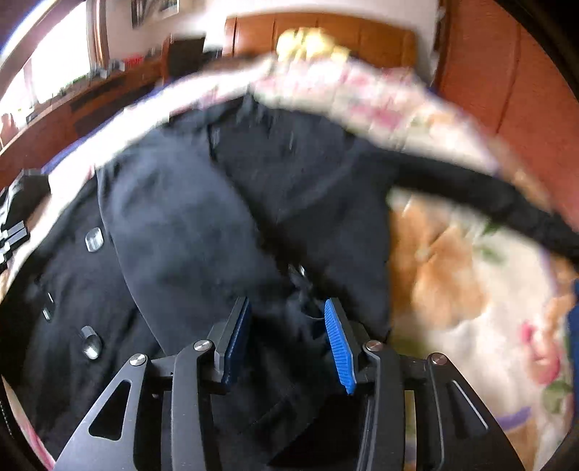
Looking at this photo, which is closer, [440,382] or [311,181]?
[440,382]

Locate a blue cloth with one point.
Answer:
(573, 326)

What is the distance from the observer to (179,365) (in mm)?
62

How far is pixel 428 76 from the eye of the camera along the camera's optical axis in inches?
40.43

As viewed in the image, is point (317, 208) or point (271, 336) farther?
point (317, 208)

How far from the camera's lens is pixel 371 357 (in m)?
0.071

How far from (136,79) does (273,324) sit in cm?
178.4

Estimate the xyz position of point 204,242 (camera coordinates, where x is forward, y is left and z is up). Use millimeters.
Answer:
(175, 69, 1)

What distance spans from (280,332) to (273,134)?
0.900 ft

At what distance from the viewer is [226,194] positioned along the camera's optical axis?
0.209 meters

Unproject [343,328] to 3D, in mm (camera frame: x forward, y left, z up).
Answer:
(89, -24, -36)

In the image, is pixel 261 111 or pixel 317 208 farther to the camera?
pixel 261 111

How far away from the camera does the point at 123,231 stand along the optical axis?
0.184 m

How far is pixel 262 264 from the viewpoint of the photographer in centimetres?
16.5

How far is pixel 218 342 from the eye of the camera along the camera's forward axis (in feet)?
0.264

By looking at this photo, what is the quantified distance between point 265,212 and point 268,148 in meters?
0.123

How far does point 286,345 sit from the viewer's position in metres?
0.138

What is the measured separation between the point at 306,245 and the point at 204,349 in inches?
5.03
